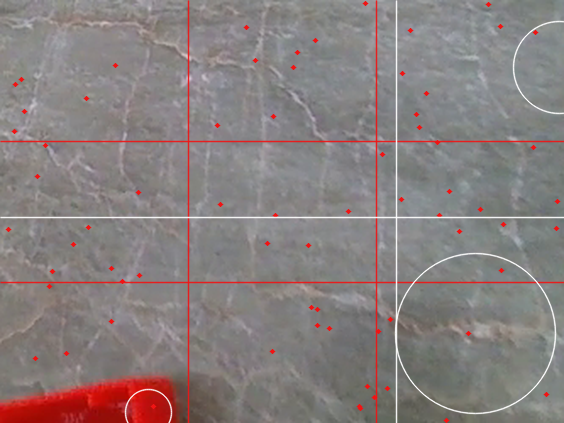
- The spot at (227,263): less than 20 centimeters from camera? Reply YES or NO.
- YES
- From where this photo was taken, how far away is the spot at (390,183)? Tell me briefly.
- I'd say 12.1 centimeters.
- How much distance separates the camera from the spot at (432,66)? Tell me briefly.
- 12.5 centimeters from the camera.
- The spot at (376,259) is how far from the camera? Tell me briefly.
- The depth is 11.9 centimeters.
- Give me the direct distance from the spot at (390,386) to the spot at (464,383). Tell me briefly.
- Close to 1.2 centimeters.
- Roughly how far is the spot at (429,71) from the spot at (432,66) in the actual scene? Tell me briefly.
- Roughly 0.1 centimeters in a straight line.
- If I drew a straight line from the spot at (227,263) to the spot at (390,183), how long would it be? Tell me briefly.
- roughly 3.2 centimeters
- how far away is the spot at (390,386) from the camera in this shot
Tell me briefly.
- Looks like 11.4 centimeters.
